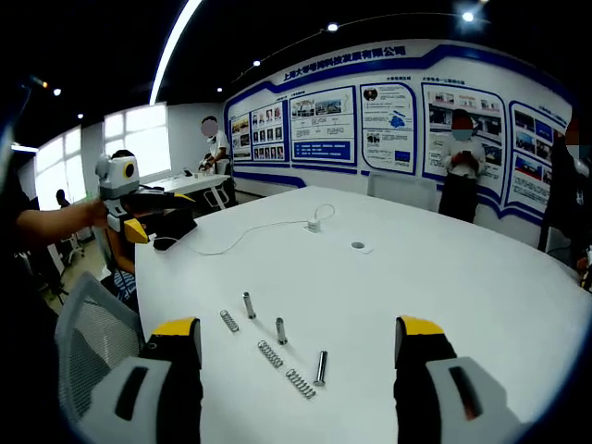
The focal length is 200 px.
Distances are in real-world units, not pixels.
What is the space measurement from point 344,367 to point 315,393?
0.061m

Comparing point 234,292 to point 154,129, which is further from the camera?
point 154,129

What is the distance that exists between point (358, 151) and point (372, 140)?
0.796ft

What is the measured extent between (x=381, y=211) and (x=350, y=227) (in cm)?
26.5

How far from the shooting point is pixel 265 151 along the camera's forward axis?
11.391 feet

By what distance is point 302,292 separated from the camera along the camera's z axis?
0.399m

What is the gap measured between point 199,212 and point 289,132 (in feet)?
6.113

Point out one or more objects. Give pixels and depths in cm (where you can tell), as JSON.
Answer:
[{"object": "pins", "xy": [281, 331], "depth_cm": 26.7}, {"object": "wall posters", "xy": [491, 153]}]

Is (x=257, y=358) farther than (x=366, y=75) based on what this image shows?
No

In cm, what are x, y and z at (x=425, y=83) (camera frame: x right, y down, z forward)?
(130.7, -151.3, 127.6)

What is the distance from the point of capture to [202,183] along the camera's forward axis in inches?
81.52

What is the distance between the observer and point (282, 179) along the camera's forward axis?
11.167ft

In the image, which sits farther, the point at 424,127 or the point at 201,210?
the point at 201,210

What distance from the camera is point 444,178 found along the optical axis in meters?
1.559

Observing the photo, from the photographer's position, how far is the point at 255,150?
12.016 feet

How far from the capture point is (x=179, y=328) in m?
0.082

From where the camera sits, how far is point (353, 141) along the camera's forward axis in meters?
2.186

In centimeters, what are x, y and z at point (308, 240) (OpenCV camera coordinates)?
(2.8, 3.8, 61.6)
